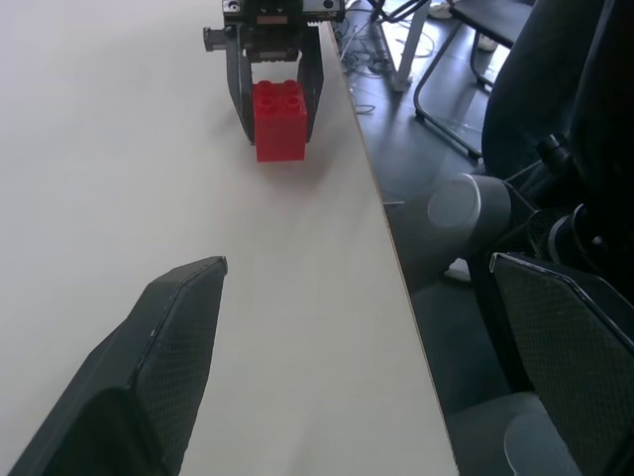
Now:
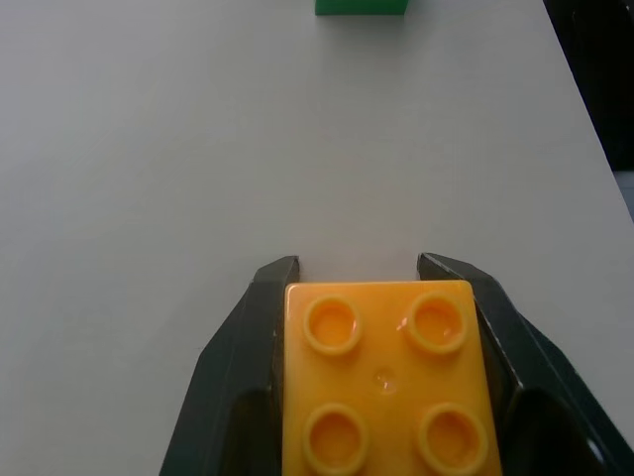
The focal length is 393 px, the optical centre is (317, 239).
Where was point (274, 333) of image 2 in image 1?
on the gripper
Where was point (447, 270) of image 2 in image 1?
on the gripper
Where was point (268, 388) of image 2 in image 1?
on the gripper
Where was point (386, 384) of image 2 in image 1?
out of view
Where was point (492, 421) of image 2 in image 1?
on the gripper
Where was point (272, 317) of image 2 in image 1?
on the gripper
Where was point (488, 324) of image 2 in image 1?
on the gripper
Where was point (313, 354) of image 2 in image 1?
out of view
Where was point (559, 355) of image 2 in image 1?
on the gripper
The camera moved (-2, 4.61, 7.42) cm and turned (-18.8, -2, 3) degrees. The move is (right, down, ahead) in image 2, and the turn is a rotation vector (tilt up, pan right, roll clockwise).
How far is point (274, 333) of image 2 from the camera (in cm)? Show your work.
Same point in image 1: it moves with the camera, so can't triangulate
Estimated depth ~ 6.6 cm
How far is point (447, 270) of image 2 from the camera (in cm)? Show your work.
Same point in image 1: it moves with the camera, so can't triangulate
Estimated depth ~ 8.7 cm
